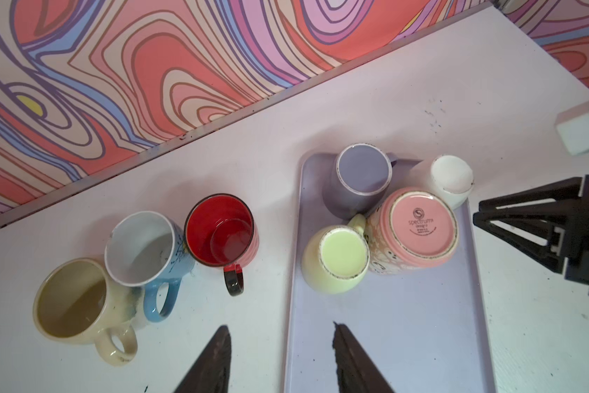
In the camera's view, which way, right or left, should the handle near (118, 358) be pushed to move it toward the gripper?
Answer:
right
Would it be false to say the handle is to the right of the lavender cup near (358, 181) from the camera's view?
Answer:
yes
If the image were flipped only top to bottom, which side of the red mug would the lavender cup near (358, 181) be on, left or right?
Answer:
right
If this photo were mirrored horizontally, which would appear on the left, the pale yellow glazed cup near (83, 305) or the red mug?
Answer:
the red mug
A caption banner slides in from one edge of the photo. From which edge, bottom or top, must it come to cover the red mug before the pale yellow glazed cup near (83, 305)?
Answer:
top
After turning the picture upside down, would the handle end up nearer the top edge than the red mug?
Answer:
yes
